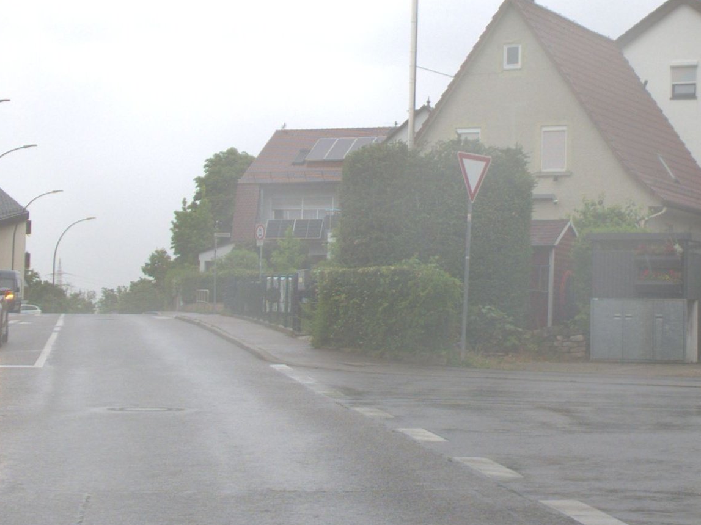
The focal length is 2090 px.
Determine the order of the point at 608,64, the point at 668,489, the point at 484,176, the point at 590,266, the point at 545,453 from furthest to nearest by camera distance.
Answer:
the point at 608,64 > the point at 590,266 > the point at 484,176 > the point at 545,453 > the point at 668,489

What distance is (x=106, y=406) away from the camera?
22283mm

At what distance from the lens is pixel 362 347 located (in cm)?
3390

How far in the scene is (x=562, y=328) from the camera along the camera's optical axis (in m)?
37.6

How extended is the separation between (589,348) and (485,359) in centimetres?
633

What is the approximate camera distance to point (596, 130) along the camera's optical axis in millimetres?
61025

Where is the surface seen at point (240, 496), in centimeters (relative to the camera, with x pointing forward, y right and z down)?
(1403, -74, 156)

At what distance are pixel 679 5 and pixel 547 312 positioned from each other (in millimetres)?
35875

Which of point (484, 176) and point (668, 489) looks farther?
point (484, 176)

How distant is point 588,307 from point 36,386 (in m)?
17.7

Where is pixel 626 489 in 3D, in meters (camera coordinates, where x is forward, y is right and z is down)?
(14.52, 1.91, 1.57)

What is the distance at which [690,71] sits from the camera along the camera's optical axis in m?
72.6

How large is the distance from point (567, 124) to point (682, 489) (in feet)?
155

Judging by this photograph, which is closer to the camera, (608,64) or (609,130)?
(609,130)

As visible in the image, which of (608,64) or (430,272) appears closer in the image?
(430,272)

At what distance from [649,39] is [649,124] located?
9464 millimetres

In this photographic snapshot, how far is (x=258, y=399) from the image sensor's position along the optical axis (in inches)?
946

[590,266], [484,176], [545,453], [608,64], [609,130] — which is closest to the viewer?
[545,453]

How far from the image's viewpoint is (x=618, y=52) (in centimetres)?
6727

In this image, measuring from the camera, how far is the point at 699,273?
120 ft

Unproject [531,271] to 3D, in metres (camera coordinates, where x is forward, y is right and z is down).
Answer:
(37.44, 3.23, 0.17)

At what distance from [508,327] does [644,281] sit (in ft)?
8.34

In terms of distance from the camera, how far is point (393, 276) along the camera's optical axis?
1297 inches
